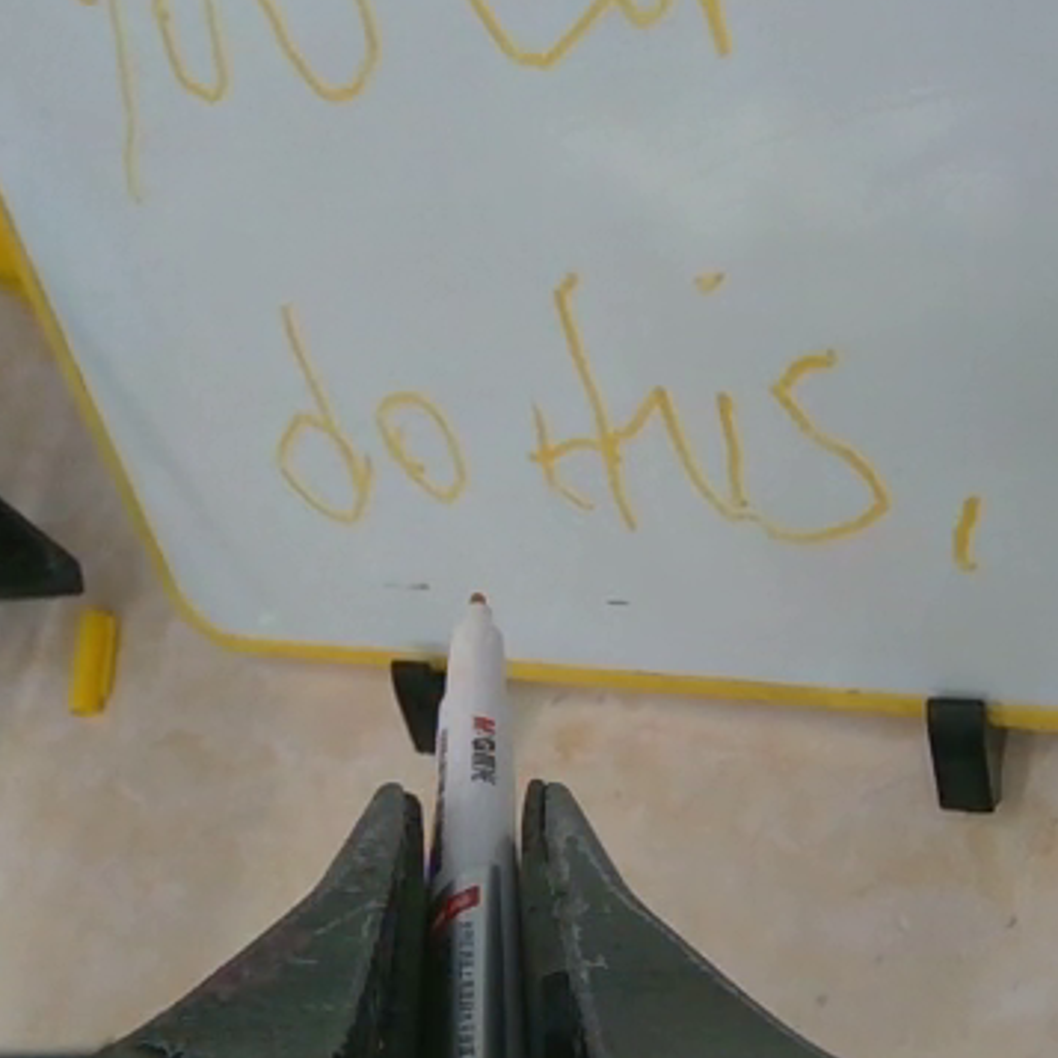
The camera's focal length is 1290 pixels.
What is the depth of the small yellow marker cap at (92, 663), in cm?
48.2
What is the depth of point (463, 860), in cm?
11.6
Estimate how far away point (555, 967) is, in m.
0.091
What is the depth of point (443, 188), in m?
0.293
